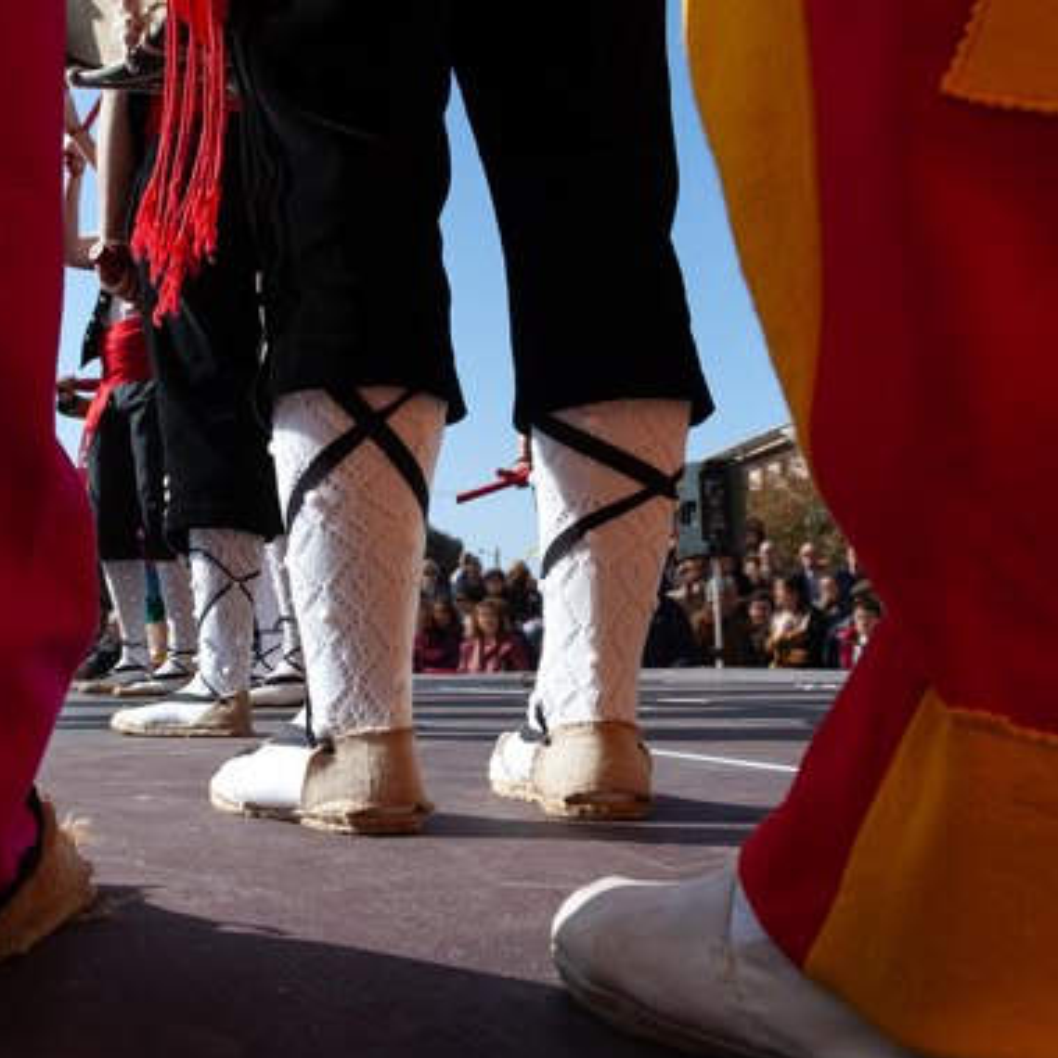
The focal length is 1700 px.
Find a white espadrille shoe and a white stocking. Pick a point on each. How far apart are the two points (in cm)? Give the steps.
White espadrille shoe: at (574, 769), depth ≈ 141.0 cm
White stocking: at (354, 555), depth ≈ 134.9 cm
Offset in the image plane ≈ 25.5 cm
Depth offset = 141.0 - 134.9 = 6.1 cm
Total distance = √(offset in the image plane² + depth offset²) = √(25.5² + 6.1²) = 26.2 cm
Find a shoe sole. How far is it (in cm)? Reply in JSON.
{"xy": [327, 819], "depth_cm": 135.9}
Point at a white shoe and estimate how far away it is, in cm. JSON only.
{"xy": [329, 783], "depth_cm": 135.8}
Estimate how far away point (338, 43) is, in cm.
132.2
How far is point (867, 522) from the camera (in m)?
0.798
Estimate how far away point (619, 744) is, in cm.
140.7
